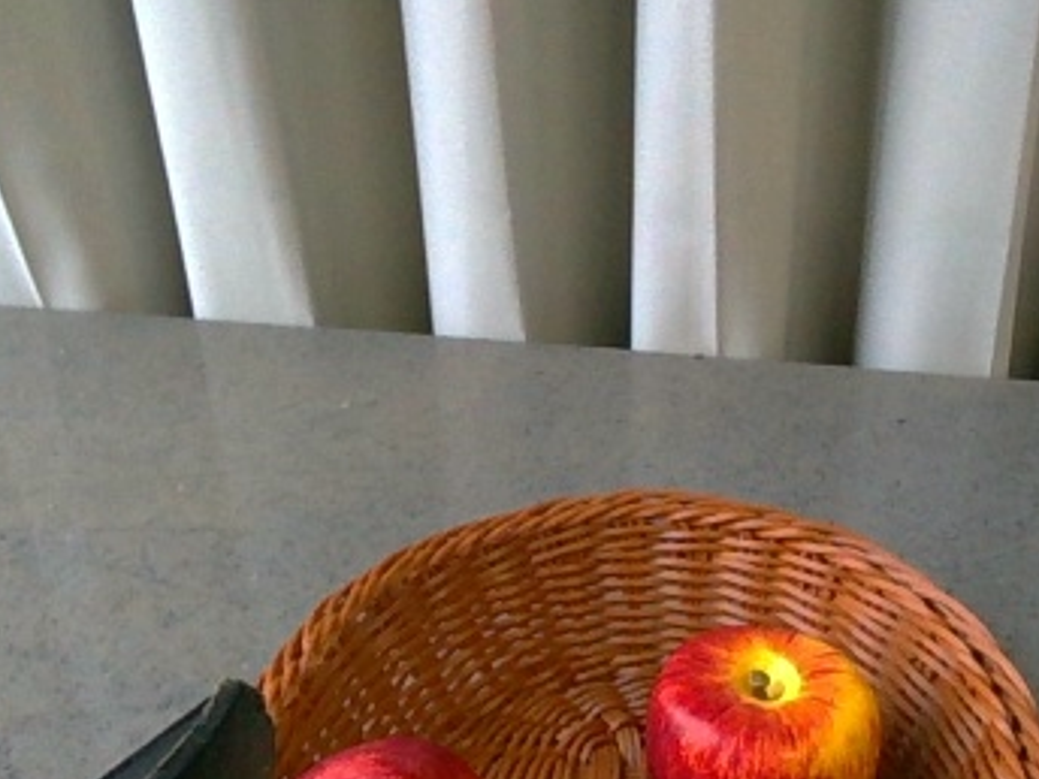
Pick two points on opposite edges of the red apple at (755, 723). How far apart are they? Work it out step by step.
True span ≈ 6.6 cm
Opposite edges: (647, 720), (880, 728)
Span in the image = √((880 - 647)² + (728 - 720)²) = 233 px
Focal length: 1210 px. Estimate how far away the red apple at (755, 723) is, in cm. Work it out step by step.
Distance from the camera = focal length · true span / span in the image = 1210 · 6.6 / 233 = 34.3 cm
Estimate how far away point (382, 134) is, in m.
0.694
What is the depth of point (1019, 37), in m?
0.576
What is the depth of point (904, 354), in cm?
68.9
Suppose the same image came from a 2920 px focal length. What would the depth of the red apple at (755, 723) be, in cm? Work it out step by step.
Distance from the camera = focal length · true span / span in the image = 2920 · 6.6 / 233 = 82.7 cm
